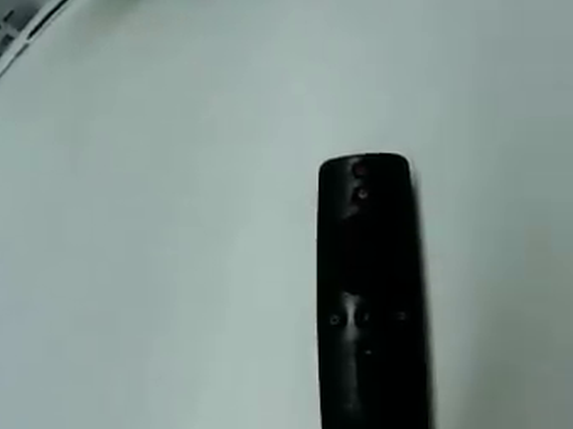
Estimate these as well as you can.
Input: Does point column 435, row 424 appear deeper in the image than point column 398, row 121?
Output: No.
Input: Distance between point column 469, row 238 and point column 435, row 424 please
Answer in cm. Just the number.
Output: 7.8
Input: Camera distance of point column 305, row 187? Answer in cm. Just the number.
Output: 16.4
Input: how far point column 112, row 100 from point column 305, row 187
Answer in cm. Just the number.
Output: 19.2
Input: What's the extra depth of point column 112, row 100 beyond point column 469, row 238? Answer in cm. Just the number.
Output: 11.6
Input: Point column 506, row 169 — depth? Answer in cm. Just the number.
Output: 14.2
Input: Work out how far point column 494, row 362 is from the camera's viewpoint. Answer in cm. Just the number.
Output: 11.1
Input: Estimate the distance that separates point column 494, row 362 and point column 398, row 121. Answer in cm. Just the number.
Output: 12.1
